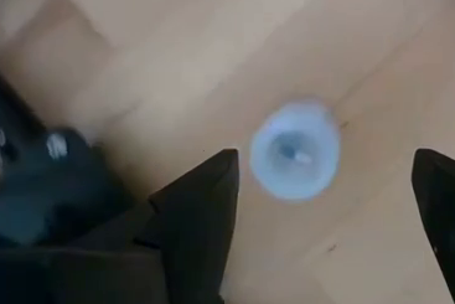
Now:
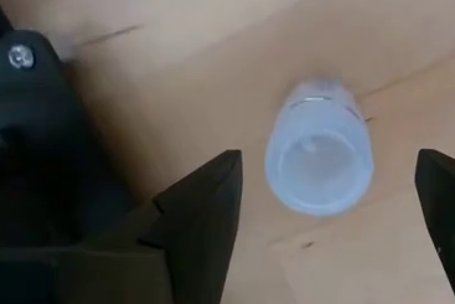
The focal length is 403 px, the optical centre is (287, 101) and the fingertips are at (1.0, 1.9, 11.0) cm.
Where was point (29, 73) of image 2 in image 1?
[66, 159]
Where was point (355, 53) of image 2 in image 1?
[317, 73]
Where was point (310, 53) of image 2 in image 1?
[281, 83]
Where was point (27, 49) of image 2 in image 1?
[61, 140]
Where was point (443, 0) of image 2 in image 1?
[374, 7]
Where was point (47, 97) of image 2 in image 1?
[84, 175]
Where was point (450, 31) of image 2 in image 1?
[389, 30]
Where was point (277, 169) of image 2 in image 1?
[269, 176]
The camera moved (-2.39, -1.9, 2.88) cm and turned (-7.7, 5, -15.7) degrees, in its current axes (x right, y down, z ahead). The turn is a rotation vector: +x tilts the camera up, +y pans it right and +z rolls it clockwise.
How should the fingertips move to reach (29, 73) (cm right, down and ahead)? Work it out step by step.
Match in image 1: (66, 159)
Lens distortion: small
Without the rotation = (66, 159) rotated by (7.7, -5, 15.7) degrees = (18, 37)
Disparity in y = 37 - 73 = -36 px
Pixels from centre = 37 - 101 = -64 px
Depth = (focal length * move down - pixels from centre * move ahead) / disparity = (403 * (-1.9) - (-64) * 2.88) / (-36) = (-765.7 - (-184.32)) / (-36) = -581.38 / (-36) = 16.1 cm
Right of the camera = (x - centre x) * depth / focal length = (29 - 287) * 16.1 / 403 = -10.3 cm
Down from the camera = (y - centre y) * depth / focal length = (73 - 101) * 16.1 / 403 = -1.1 cm
Offset = (right, down, depth) - fingertips = (-10.3, -1.1, 16.1) - (1.0, 1.9, 11.0) = (-11.3, -3.0, 5.1) cm
Between the fingers? no
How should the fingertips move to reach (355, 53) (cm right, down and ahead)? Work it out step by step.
Match in image 1: (317, 73)
Lens distortion: small
Without the rotation = (317, 73) rotated by (7.7, -5, 15.7) degrees = (296, 23)
Disparity in x = 296 - 355 = -59 px
Pixels from centre = 296 - 287 = 9 px
Depth = (focal length * move right - pixels from centre * move ahead) / disparity = (403 * (-2.39) - 9 * 2.88) / (-59) = (-963.17 - 25.92) / (-59) = -989.09 / (-59) = 16.8 cm
Right of the camera = (x - centre x) * depth / focal length = (355 - 287) * 16.8 / 403 = 2.8 cm
Down from the camera = (y - centre y) * depth / focal length = (53 - 101) * 16.8 / 403 = -2.0 cm
Offset = (right, down, depth) - fingertips = (2.8, -2.0, 16.8) - (1.0, 1.9, 11.0) = (1.8, -3.9, 5.8) cm
Between the fingers? no
